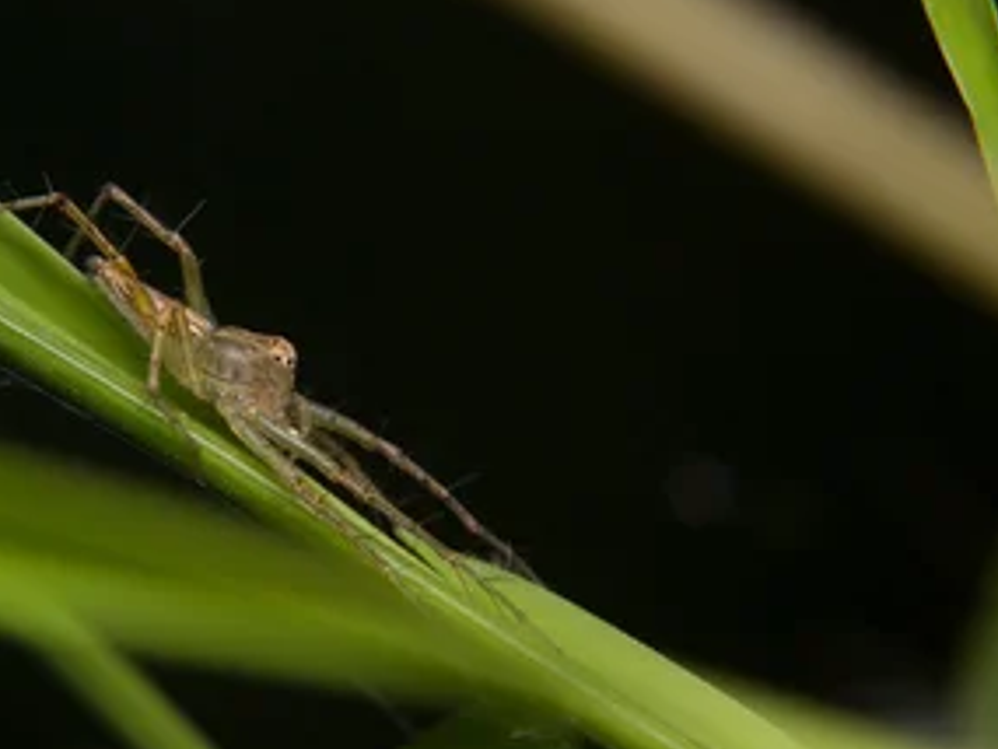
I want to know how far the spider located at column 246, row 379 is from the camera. About 9.5 centimeters.
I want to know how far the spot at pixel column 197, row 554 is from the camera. About 5.0 centimeters.
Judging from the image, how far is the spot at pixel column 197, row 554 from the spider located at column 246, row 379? About 4.5 centimeters.
